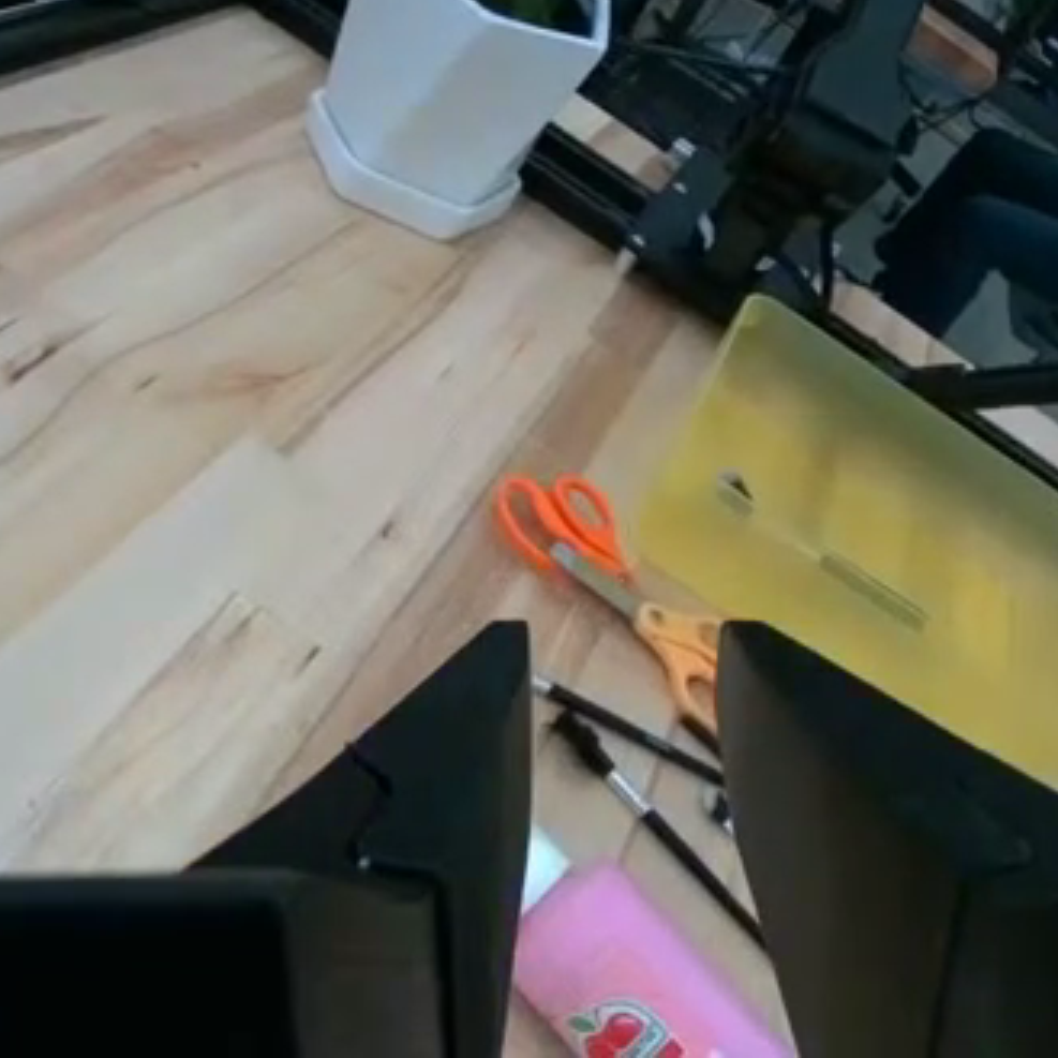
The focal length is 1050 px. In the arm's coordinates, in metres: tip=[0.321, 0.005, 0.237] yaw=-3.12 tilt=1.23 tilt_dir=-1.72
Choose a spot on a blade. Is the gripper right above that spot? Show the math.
Blade: at (606, 586)
Going straight down, the gripper lands: below the image
Error right in the image ≈ 0.131 m
Error up in the image ≈ 0.261 m
Image right, in the arm's axes = (cos(yaw), sin(yaw)) = (cos(-3.12), sin(-3.12)) = (-1.000, -0.022)
Image up, in the arm's axes = (-sin(yaw), cos(yaw)) = (0.022, -1.000)
Move = error right · image right + error up · image up = 0.131 · (-1.000, -0.022) + 0.261 · (0.022, -1.000) = (-0.125, -0.264) m
New position = tip + move = (0.321, 0.005) + (-0.125, -0.264) = (0.196, -0.259) m
Distance to move = √((-0.125)² + (-0.264)²) = 0.292 m
Lined up (within 0.02 m)? 0.292 ≥ 0.02, so no
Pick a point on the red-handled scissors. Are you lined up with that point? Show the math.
Red-handled scissors: at (570, 506)
Going straight down, the gripper lands: below the image
Error right in the image ≈ 0.113 m
Error up in the image ≈ 0.306 m
Image right, in the arm's axes = (cos(yaw), sin(yaw)) = (cos(-3.12), sin(-3.12)) = (-1.000, -0.022)
Image up, in the arm's axes = (-sin(yaw), cos(yaw)) = (0.022, -1.000)
Move = error right · image right + error up · image up = 0.113 · (-1.000, -0.022) + 0.306 · (0.022, -1.000) = (-0.106, -0.308) m
New position = tip + move = (0.321, 0.005) + (-0.106, -0.308) = (0.215, -0.303) m
Distance to move = √((-0.106)² + (-0.308)²) = 0.326 m
Lined up (within 0.02 m)? 0.326 ≥ 0.02, so no
